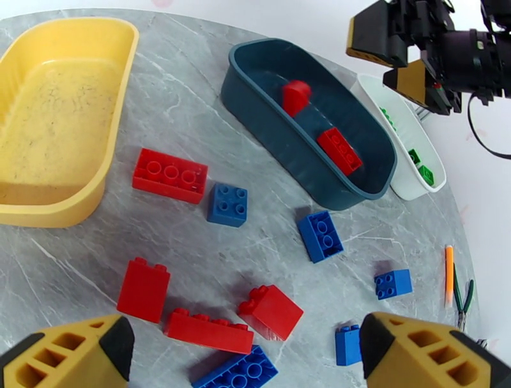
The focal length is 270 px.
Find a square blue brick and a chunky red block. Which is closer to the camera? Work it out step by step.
Square blue brick: pixel (227, 209), depth ≈ 23.4 cm
Chunky red block: pixel (270, 313), depth ≈ 19.9 cm
Comparison: 19.9 < 23.4
Answer: chunky red block
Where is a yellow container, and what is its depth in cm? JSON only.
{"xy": [64, 71], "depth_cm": 24.0}
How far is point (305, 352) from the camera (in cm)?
22.5
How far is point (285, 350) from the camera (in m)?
0.220
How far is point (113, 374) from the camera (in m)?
0.069
